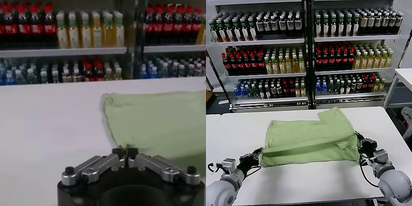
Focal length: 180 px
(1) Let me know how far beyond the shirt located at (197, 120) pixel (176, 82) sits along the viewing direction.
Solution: 167 millimetres.
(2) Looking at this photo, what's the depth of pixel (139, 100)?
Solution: 449 millimetres.
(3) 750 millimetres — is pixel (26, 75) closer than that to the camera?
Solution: No.
